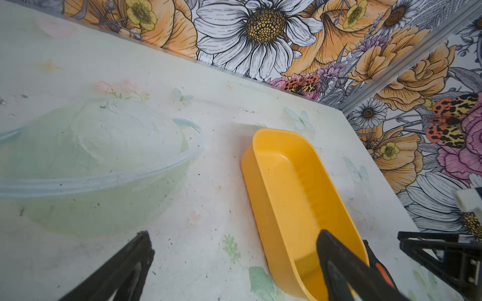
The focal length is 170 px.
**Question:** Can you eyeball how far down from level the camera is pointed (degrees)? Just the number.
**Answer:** 46

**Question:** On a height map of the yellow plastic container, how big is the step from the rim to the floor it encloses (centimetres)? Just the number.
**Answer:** 6.2

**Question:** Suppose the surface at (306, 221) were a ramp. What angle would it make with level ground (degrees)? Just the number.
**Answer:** 1

